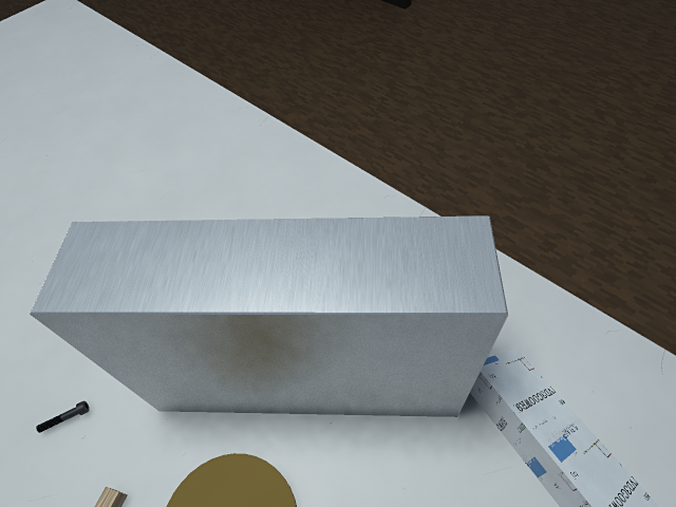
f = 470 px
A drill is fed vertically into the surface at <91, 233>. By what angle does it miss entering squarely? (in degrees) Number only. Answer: 0
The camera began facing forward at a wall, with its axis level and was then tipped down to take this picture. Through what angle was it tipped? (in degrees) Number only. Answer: 55
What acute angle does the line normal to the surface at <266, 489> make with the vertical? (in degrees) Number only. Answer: 0
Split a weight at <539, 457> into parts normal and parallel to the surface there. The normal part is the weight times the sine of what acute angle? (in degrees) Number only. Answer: 0
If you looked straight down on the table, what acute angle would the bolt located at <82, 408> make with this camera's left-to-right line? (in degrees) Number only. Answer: 27
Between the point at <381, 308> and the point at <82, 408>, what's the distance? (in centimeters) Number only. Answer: 27.0
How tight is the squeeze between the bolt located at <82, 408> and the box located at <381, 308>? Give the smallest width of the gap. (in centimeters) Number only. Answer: 5.4
